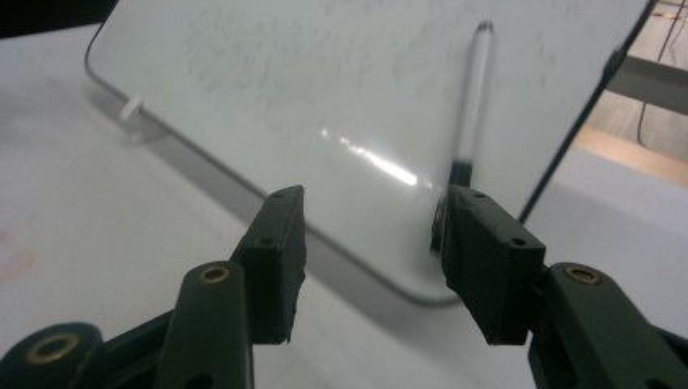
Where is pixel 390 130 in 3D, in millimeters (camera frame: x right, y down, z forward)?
(26, -36, 194)

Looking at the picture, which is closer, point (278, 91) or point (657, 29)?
point (278, 91)

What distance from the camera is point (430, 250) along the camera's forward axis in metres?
0.171

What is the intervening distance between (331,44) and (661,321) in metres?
0.256

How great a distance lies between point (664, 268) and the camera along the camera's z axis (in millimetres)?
232

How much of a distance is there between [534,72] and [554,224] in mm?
132

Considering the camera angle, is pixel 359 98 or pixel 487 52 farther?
pixel 359 98

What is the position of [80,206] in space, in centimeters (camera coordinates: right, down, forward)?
(-18.2, 0.8, 24.3)

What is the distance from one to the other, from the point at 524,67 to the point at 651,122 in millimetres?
2019

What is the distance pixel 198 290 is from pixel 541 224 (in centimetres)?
25.7

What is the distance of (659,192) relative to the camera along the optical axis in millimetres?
291

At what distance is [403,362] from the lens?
176mm

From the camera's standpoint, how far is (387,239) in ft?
0.591

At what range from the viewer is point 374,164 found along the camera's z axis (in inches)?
7.60

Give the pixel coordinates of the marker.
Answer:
(474, 98)

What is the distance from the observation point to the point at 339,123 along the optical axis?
0.208m

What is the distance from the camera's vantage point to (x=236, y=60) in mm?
254

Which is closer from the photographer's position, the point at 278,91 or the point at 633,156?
the point at 278,91
